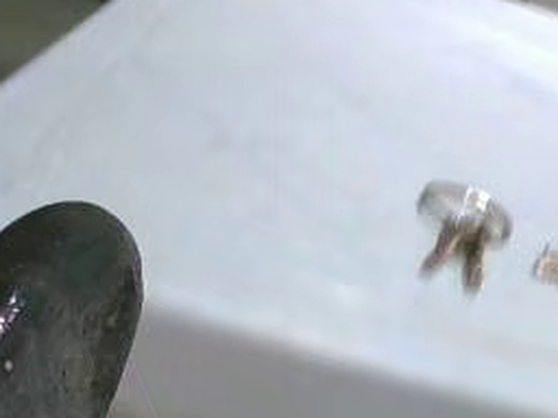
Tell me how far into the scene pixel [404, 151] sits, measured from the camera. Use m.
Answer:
Close to 0.451 m.
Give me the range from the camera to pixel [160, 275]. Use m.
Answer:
It's roughly 0.292 m from the lens.
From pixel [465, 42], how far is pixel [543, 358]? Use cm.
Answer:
It's about 45.4 cm.
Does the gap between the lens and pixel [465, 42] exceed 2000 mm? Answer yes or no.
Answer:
no
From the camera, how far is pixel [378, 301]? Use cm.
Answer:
Approximately 31.4 cm.
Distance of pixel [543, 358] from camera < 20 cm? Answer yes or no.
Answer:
no
